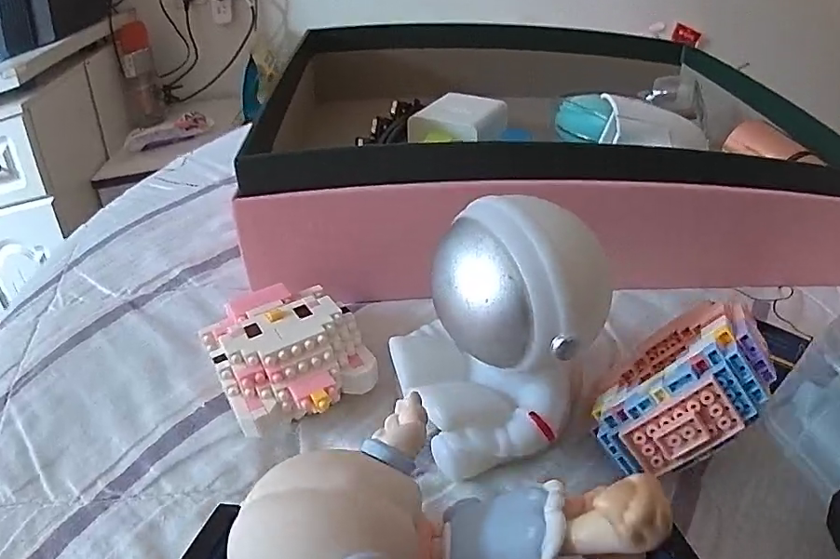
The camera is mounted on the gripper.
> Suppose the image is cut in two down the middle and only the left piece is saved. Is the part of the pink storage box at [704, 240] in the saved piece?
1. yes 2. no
2
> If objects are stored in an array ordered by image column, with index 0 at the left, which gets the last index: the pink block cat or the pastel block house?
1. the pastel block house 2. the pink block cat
1
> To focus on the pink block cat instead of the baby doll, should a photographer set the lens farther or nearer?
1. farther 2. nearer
1
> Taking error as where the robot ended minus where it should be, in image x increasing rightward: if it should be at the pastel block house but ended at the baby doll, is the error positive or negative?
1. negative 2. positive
1
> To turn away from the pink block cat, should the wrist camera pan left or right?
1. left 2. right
2
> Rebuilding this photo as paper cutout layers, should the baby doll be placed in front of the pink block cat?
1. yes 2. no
1
